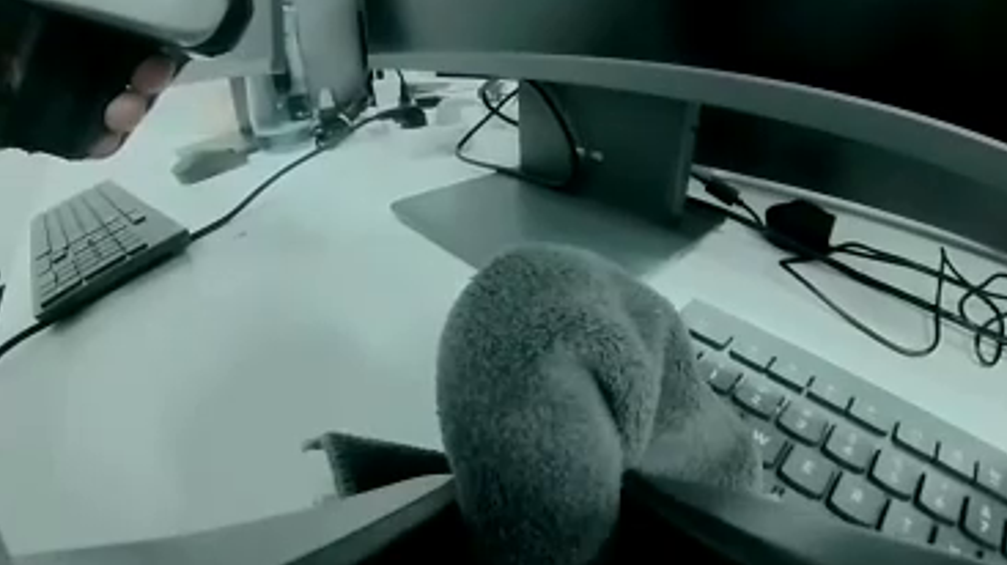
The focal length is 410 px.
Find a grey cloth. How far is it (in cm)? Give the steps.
Location: (572, 385)
Edge pixels: (480, 272), (619, 503)
Apparent span = sqrt((619 - 480)^2 + (503 - 272)^2) = 270 px
Actual span ≈ 6.5 cm
Distance = focal length * actual span / apparent span = 410 * 6.5 / 270 = 9.9 cm
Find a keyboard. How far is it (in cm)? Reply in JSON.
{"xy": [838, 442], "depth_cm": 12.4}
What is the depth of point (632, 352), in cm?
10.0
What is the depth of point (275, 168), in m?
0.47
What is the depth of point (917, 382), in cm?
17.4
